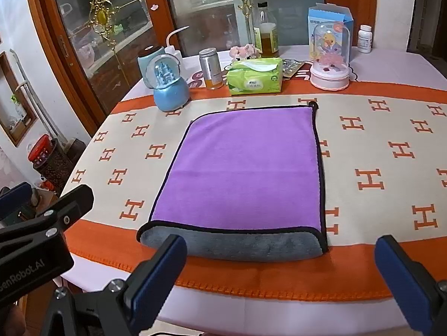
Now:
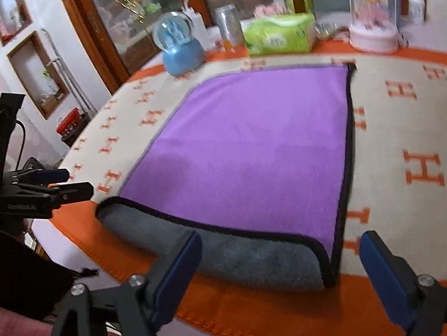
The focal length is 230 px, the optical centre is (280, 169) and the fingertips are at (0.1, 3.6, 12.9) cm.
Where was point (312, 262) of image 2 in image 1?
[314, 240]
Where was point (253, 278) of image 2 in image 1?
[280, 256]
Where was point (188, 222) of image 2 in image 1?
[225, 231]
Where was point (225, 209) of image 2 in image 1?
[250, 218]
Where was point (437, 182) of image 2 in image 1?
[379, 187]
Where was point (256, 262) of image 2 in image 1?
[280, 247]
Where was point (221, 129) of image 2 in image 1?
[228, 162]
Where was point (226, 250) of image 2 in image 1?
[258, 243]
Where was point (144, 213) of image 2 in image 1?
[186, 230]
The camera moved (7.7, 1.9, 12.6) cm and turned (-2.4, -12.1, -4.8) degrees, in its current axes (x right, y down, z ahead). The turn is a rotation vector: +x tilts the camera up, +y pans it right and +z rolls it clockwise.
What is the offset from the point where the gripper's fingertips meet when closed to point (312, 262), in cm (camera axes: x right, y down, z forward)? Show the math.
Match in image 1: (314, 240)
Lens distortion: small
Corrected for the turn = (314, 240) rotated by (2.4, 12.1, 4.8) degrees = (359, 238)
Parallax in x = 359 − 312 = 47 px
Pixels from centre = 359 − 280 = 79 px
Depth = (focal length × move right − pixels from centre × move ahead) ÷ parallax = (230 × 7.7 − 79 × 12.6) ÷ 47 = (1771 − 995.4) ÷ 47 = 775.6 ÷ 47 = 16.5 cm
Right of the camera ≈ 2.4 cm
Down from the camera ≈ 7.1 cm
Offset = (right, down, depth) − fingertips = (2.4, 7.1, 16.5) − (0.1, 3.6, 12.9) = (2.3, 3.5, 3.6) cm
If I closed now, would that point be between the fingertips? no
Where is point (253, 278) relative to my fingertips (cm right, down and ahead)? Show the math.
Match in image 1: (280, 256)
Lens distortion: noticeable, but triangulation still works here
Corrected for the turn = (280, 256) rotated by (2.4, 12.1, 4.8) degrees = (322, 248)
Parallax in x = 322 − 253 = 69 px
Pixels from centre = 322 − 280 = 42 px
Depth = (focal length × move right − pixels from centre × move ahead) ÷ parallax = (230 × 7.7 − 42 × 12.6) ÷ 69 = (1771 − 529.2) ÷ 69 = 1241.8 ÷ 69 = 18.0 cm
Right of the camera ≈ -2.3 cm
Down from the camera ≈ 9.3 cm
Offset = (right, down, depth) − fingertips = (-2.3, 9.3, 18.0) − (0.1, 3.6, 12.9) = (-2.4, 5.7, 5.1) cm
If I closed now, would that point be between the fingertips? no
